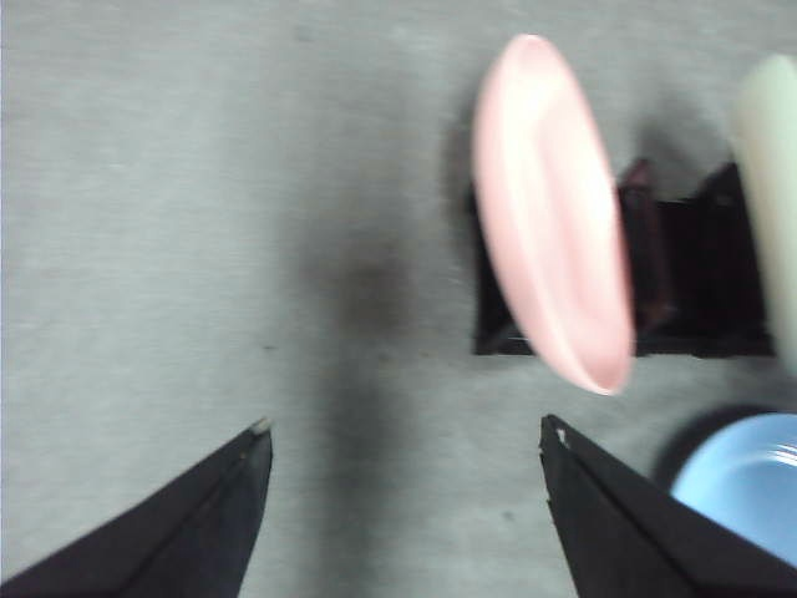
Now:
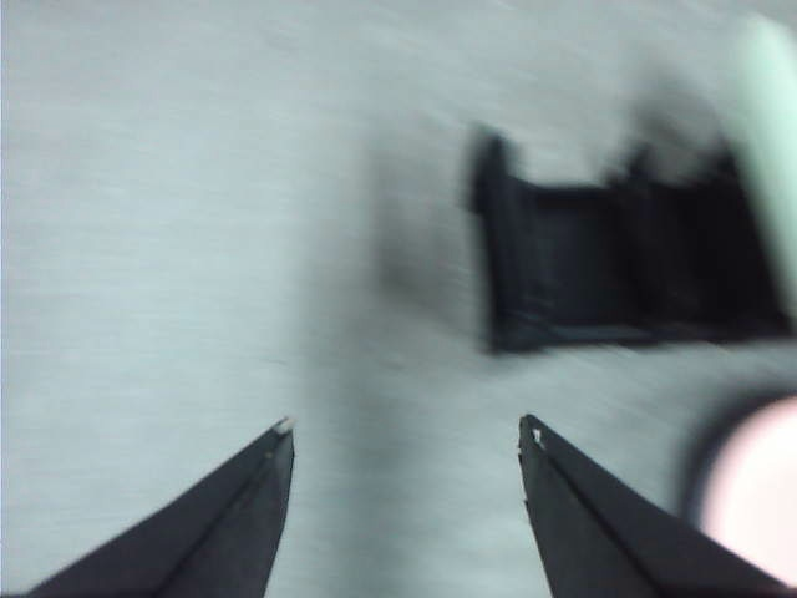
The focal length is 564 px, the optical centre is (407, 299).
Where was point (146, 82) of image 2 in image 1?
[151, 61]
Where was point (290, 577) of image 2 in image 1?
[267, 559]
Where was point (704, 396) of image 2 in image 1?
[683, 406]
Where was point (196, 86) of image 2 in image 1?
[201, 69]
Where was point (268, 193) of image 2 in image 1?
[267, 180]
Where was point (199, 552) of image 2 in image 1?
on the gripper
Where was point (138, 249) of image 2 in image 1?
[134, 227]
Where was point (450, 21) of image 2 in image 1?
[457, 22]
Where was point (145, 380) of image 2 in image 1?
[133, 357]
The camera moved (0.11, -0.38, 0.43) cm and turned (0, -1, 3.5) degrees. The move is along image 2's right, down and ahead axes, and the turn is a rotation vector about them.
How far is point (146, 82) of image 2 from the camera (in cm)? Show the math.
In image 1: (151, 61)
Lens distortion: small
With the camera's turn undone = (151, 61) rotated by (0, 1, -3.5) degrees = (149, 79)
Parallax in x = 149 - 146 = 3 px, too small to triangulate
Estimated depth: about 42.4 cm
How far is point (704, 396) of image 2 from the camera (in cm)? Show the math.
In image 1: (683, 406)
Lens distortion: small
With the camera's turn undone = (683, 406) rotated by (0, 1, -3.5) degrees = (701, 389)
Parallax in y = 389 - 396 = -7 px, too small to triangulate
Estimated depth: about 37.0 cm
